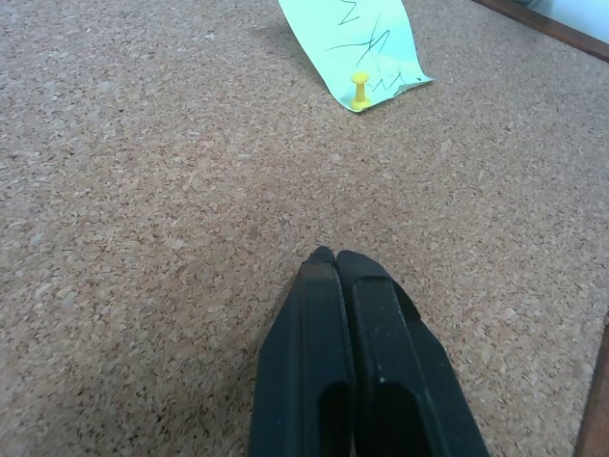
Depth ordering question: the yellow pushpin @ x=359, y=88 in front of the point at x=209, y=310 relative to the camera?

No.

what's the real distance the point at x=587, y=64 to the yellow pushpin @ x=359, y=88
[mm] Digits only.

153

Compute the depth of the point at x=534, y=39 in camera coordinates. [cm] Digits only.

21.5

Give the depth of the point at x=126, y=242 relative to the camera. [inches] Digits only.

4.0

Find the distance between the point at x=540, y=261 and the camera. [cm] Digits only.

12.0

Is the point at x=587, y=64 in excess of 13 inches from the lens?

No.

